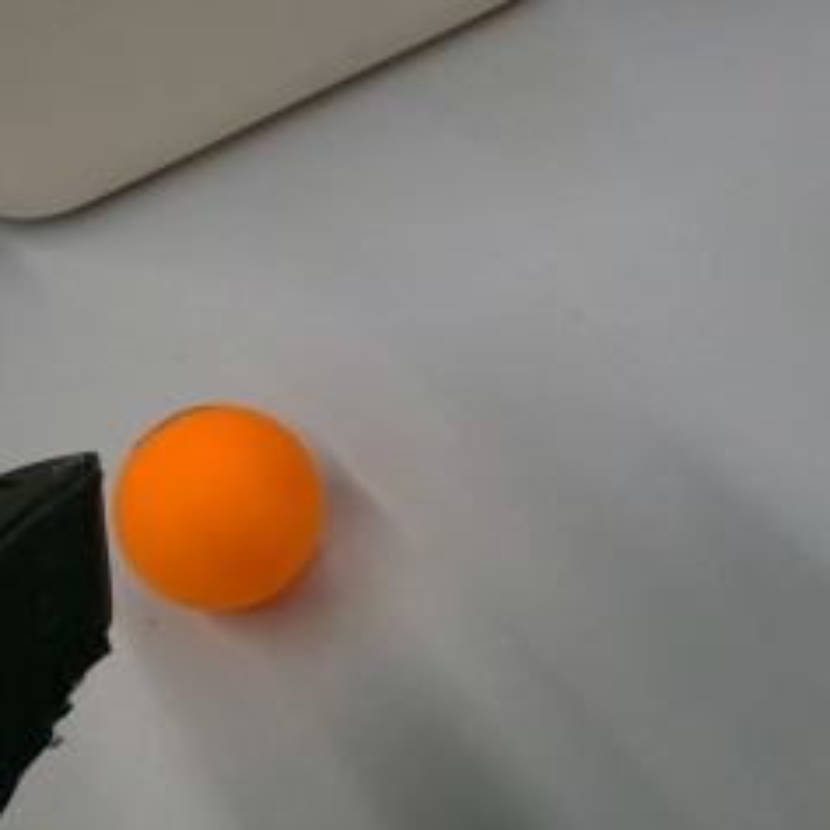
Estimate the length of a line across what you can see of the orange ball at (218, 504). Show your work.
Real size ≈ 3.7 cm
Endpoints: (218, 407), (218, 607)
Size in the image = 607 - 407 = 200 px
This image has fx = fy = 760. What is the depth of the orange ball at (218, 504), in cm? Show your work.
Depth = focal length × real size / size in the image = 760 × 3.7 / 200 = 14.1 cm
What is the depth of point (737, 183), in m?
0.223
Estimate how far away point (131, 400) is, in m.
0.195
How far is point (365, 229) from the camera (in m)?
0.227
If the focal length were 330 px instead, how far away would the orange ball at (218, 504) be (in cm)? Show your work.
Depth = focal length × real size / size in the image = 330 × 3.7 / 200 = 6.1 cm
